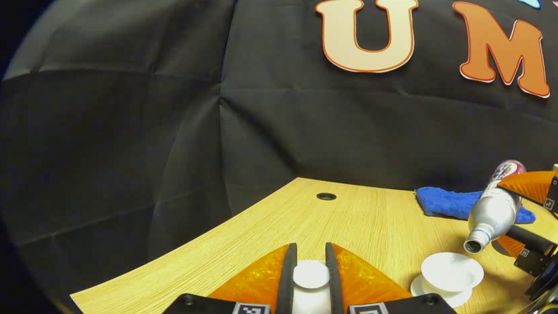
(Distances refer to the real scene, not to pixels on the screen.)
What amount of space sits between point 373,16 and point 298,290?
0.735 metres

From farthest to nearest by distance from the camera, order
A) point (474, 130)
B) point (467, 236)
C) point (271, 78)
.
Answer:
point (271, 78)
point (474, 130)
point (467, 236)

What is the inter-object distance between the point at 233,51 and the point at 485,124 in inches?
34.39

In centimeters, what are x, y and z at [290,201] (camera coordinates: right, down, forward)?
(2.6, 13.0, 53.4)

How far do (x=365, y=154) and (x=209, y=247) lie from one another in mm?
520

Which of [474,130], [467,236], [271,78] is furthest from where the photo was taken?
[271,78]

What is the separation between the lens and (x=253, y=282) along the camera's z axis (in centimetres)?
9.2

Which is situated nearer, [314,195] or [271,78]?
[314,195]

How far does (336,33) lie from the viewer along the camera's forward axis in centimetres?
54.1

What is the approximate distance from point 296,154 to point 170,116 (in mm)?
417

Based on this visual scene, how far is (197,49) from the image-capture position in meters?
0.546

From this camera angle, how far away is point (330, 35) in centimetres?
55.0

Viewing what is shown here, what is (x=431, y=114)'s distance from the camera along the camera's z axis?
0.490 m

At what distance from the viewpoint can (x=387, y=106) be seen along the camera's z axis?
0.545 m

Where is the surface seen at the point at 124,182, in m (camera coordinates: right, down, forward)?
(-0.372, 0.067, 0.411)

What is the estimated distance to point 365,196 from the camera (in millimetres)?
562

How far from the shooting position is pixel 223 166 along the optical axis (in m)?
0.761

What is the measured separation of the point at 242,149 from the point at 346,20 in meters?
0.597

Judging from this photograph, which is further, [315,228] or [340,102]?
[340,102]

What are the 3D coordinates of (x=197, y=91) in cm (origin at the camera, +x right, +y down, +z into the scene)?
(-25.3, -22.3, 59.4)

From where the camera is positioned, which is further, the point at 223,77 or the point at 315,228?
the point at 223,77

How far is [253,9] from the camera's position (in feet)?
1.997

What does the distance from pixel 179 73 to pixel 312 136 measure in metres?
0.462
